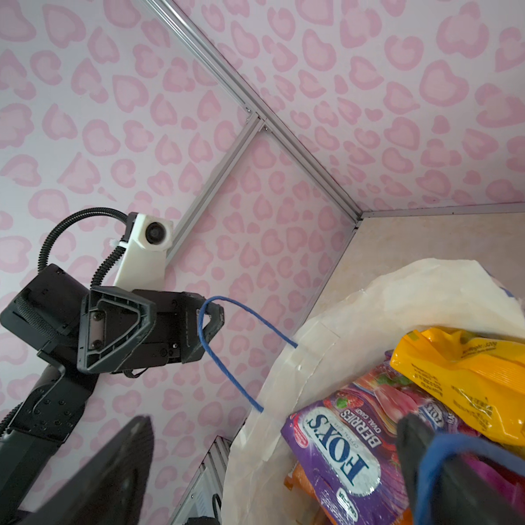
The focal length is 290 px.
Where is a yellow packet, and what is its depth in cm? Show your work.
Pixel: (477, 372)
Edges: (463, 420), (514, 341)
Size in the image = sqrt((514 - 463)^2 + (420 - 341)^2) = 94 px
Actual size: about 6.5 cm
Depth = focal length * actual size / size in the image = 290 * 6.5 / 94 = 20.1 cm
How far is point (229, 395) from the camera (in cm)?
82.5
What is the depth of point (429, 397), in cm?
25.3
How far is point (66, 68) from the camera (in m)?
0.599
